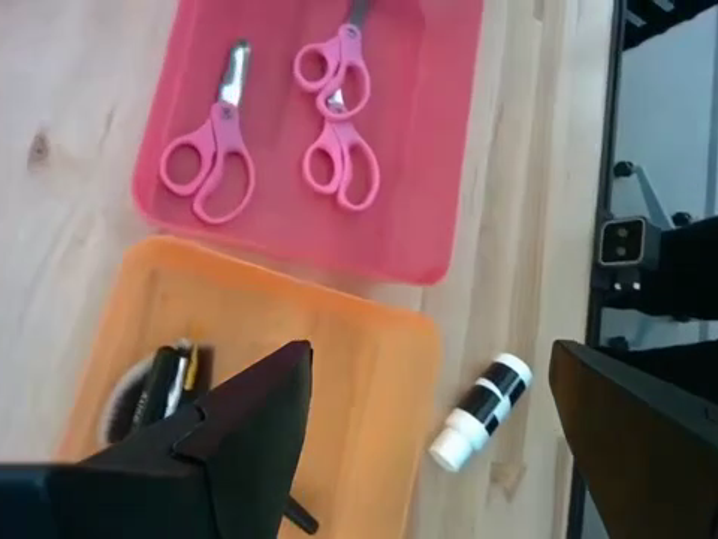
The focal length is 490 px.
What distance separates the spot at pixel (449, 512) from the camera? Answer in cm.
37.0cm.
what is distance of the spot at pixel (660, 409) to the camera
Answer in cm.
6.9cm.
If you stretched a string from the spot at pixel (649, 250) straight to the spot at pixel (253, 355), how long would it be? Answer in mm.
353mm.
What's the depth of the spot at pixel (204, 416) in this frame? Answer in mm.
70mm.
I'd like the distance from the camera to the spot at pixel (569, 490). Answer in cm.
42.6cm.
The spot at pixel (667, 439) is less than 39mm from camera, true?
No.
